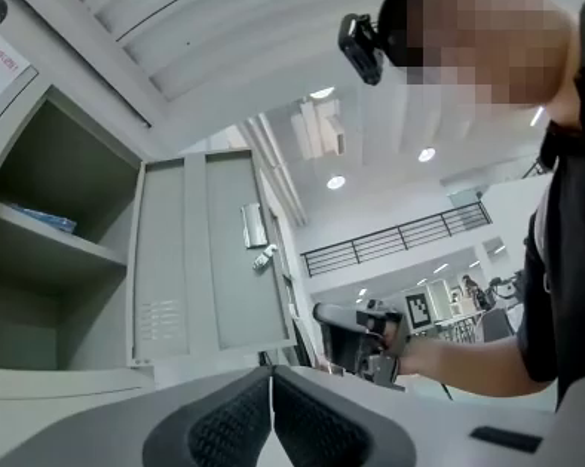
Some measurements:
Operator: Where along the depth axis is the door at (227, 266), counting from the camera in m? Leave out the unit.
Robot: 0.4
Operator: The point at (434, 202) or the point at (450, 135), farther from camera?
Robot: point at (434, 202)
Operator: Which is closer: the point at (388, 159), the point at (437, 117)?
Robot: point at (437, 117)
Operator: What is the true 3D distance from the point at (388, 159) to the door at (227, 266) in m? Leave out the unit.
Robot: 6.4
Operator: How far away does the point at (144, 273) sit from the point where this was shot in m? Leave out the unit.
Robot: 0.3
